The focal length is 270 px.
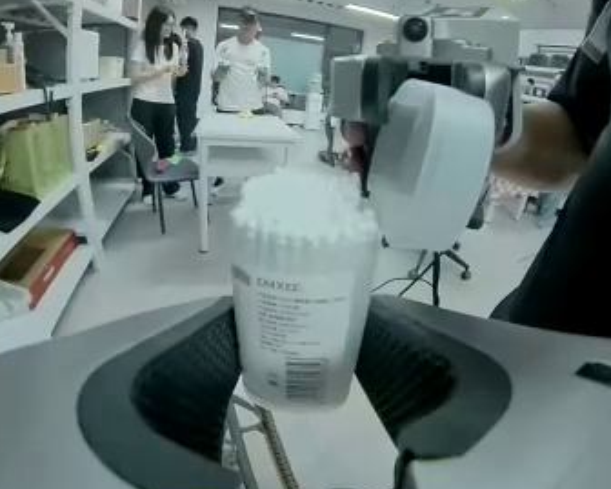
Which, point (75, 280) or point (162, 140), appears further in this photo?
point (162, 140)

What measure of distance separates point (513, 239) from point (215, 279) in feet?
8.474

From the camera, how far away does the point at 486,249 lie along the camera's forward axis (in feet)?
6.967

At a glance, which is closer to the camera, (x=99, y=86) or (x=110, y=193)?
(x=99, y=86)

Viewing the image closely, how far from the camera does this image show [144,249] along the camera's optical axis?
64.60 inches

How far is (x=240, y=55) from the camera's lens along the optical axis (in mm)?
1826

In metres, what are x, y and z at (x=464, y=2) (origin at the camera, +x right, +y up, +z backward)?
(2.713, 3.715, -2.947)

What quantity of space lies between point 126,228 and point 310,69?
4.635 m

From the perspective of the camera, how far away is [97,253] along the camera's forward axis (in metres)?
1.341

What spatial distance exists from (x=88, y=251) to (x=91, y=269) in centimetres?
16.9

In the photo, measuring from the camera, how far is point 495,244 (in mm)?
2216

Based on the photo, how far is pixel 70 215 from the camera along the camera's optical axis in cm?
132.7

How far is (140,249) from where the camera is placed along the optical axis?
1.627 metres

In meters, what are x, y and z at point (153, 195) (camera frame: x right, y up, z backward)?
(-1.248, 0.350, -2.074)

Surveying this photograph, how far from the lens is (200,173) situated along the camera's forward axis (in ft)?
4.665

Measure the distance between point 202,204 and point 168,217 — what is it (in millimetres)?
630

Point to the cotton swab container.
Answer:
(302, 299)

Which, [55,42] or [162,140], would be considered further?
[162,140]
